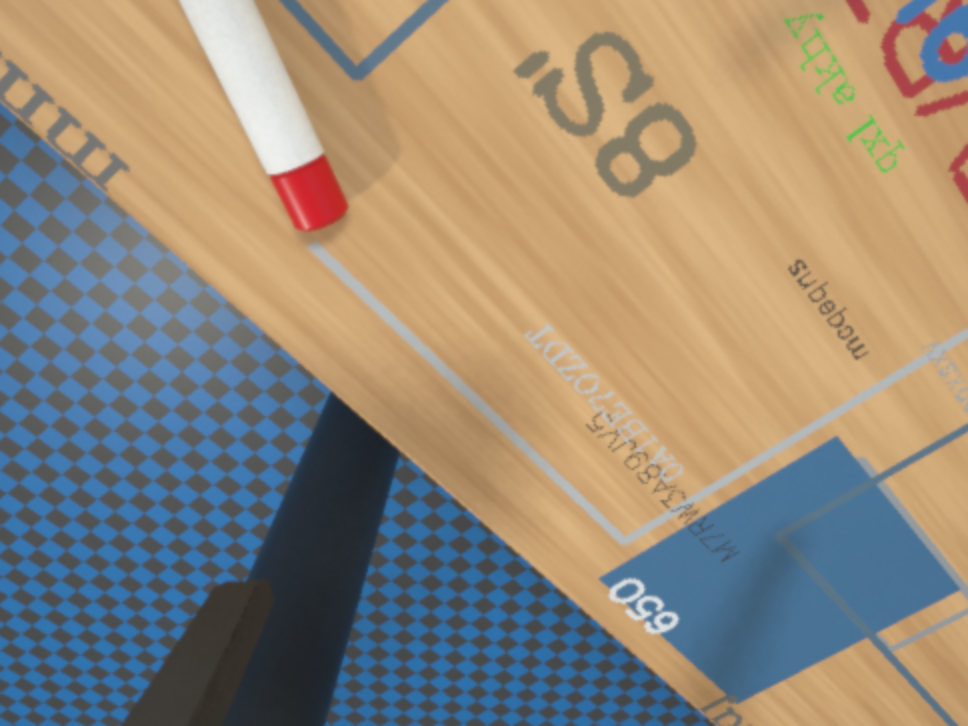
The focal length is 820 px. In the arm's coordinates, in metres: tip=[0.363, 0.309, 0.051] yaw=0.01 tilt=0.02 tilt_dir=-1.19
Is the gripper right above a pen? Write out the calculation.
Pen: pixel (231, 33)
Going straight down, the gripper lands at: (617, 367)
Gap right in the image: about -0.062 m
Gap up in the image: about 0.069 m
Image right, in the arm's axes = (cos(yaw), sin(yaw)) = (cos(0.01), sin(0.01)) = (1.000, 0.010)
Image up, in the arm's axes = (-sin(yaw), cos(yaw)) = (-0.010, 1.000)
Move = gap right * image right + gap up * image up = -0.062 * (1.000, 0.010) + 0.069 * (-0.010, 1.000) = (-0.063, 0.068) m
Goal = tip + move = (0.363, 0.309) + (-0.063, 0.068) = (0.300, 0.377) m
Distance to move = sqrt((-0.063)^2 + 0.068^2) = 0.093 m
Lined up (within 0.02 m)? 0.093 >= 0.02, so no
